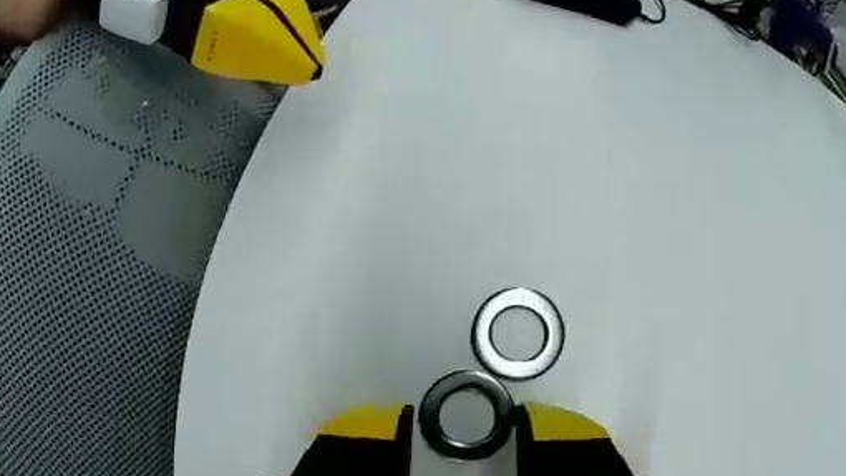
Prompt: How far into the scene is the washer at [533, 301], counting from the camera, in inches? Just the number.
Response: 5.4

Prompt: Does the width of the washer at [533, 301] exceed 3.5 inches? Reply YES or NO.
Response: NO

